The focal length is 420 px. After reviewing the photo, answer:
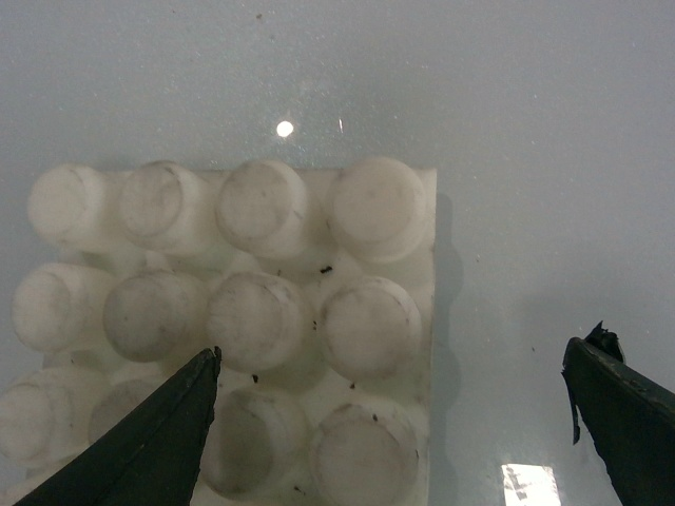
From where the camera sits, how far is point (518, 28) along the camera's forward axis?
5.44 inches

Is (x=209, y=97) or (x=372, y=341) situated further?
(x=209, y=97)

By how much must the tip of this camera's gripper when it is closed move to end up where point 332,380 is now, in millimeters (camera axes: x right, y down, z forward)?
(-9, 8, 5)

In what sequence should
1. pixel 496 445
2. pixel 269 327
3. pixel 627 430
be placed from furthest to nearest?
pixel 496 445 → pixel 269 327 → pixel 627 430

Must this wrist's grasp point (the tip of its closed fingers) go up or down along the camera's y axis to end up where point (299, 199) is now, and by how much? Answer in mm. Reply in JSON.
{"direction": "up", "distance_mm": 37}

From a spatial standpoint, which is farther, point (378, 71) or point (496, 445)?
point (378, 71)

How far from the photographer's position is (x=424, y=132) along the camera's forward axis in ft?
0.46

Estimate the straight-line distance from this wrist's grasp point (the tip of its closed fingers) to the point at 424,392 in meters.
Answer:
0.02

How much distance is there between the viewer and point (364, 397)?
0.10 metres

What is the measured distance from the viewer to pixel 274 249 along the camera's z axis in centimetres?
10.7

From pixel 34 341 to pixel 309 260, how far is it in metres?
0.08

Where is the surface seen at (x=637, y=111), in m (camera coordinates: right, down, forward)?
(0.092, -0.045, 0.128)

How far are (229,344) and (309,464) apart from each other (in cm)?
3.4

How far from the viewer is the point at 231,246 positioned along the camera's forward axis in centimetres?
11.8

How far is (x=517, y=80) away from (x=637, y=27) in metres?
0.04

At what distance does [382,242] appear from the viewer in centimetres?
9.9

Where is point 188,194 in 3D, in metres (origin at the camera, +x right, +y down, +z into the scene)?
(-0.039, -0.017, 0.110)

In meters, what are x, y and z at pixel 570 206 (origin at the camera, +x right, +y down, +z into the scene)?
(0.071, -0.016, 0.128)

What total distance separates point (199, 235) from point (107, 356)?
1.78 inches

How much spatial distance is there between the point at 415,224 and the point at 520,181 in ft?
0.18

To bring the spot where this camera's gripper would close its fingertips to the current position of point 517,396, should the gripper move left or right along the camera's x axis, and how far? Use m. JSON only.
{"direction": "right", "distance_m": 0.045}

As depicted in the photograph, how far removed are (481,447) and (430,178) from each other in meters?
0.08

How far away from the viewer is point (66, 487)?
61 mm

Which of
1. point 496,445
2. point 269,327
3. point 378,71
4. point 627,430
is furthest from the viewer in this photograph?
point 378,71

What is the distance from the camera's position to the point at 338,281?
111 millimetres

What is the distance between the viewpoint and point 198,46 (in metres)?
0.16

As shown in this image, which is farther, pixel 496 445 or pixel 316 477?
pixel 496 445
